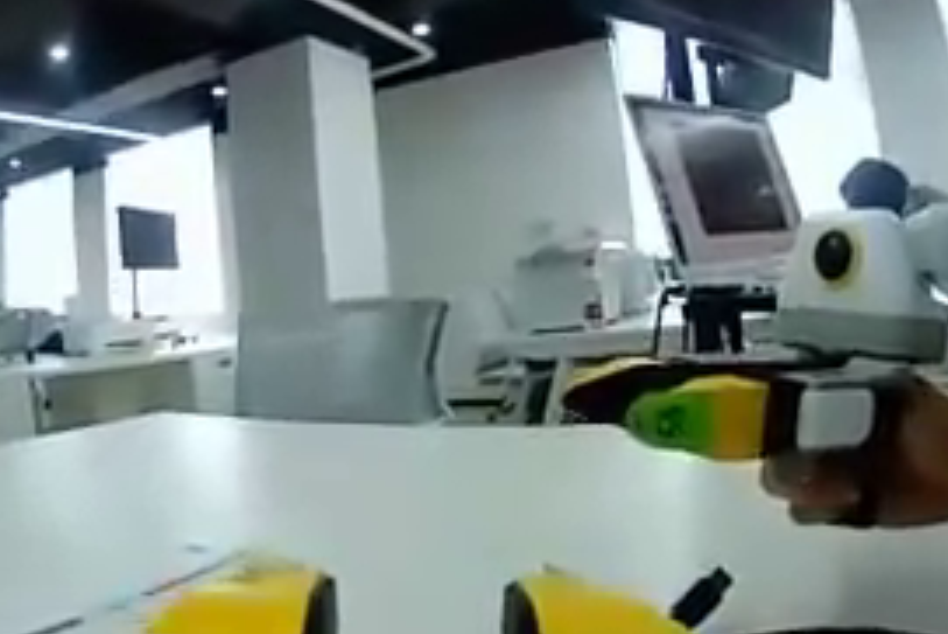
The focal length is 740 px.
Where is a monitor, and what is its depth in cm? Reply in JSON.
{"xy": [145, 232], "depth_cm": 373.2}
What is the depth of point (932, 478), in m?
0.234
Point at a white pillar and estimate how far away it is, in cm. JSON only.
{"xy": [299, 103], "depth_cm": 435.0}
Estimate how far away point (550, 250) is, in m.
2.354
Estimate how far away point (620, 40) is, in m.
4.712
